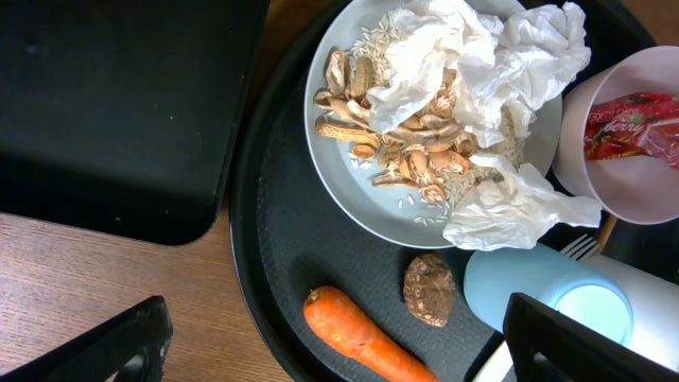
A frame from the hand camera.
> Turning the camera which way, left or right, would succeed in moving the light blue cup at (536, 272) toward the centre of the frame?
Right.
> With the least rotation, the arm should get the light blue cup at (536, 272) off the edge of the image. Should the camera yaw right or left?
Left.
